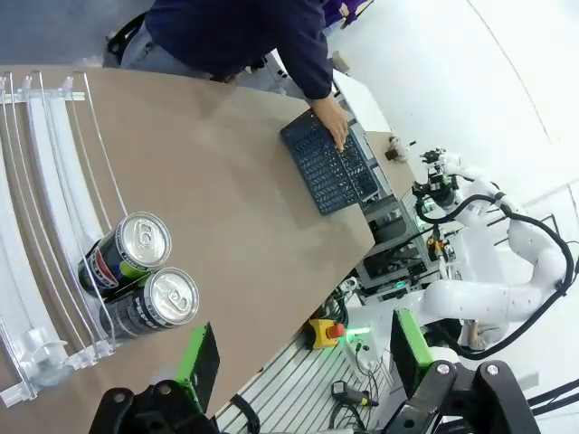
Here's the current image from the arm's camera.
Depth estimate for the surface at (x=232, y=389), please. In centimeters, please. 45.9 centimeters
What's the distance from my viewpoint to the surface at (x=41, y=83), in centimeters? 34.3 centimeters
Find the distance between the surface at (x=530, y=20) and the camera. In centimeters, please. 251.8 centimeters
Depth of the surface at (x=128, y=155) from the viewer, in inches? 18.1 inches
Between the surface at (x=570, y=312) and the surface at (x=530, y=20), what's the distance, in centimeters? 328.4 centimeters
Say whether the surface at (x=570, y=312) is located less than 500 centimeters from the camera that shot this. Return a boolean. True
